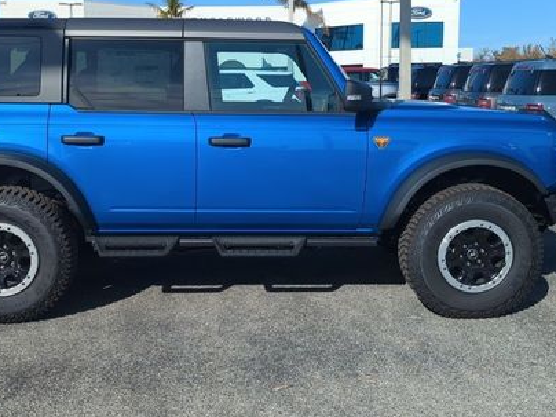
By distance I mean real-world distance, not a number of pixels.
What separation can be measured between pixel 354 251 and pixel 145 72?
9.48 ft

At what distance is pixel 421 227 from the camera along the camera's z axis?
455cm

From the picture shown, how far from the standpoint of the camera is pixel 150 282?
5306 mm

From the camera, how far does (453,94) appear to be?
15547mm

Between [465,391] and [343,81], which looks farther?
[343,81]

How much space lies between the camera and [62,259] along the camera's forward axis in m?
4.34

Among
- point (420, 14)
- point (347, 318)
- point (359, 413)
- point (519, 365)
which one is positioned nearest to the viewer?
point (359, 413)

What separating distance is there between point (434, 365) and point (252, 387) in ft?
3.50

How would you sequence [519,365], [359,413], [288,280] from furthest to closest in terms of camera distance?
[288,280]
[519,365]
[359,413]

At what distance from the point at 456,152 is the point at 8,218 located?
9.85ft

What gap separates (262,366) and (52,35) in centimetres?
256

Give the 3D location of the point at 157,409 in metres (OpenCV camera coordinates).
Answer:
(-0.60, 1.00, 3.29)

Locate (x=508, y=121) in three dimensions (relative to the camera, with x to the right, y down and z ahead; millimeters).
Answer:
(1587, -600, 4642)

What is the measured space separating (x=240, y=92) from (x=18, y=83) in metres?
1.48

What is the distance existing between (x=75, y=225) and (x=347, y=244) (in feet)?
6.25

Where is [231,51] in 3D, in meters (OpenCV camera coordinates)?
(-0.32, -1.07, 4.50)

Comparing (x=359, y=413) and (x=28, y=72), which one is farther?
(x=28, y=72)

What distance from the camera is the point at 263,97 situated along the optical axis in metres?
4.49

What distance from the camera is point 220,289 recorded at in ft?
16.9

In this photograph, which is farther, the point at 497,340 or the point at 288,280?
the point at 288,280

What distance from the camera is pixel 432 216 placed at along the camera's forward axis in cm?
453

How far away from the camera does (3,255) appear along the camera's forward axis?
437 centimetres

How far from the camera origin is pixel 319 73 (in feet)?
14.8
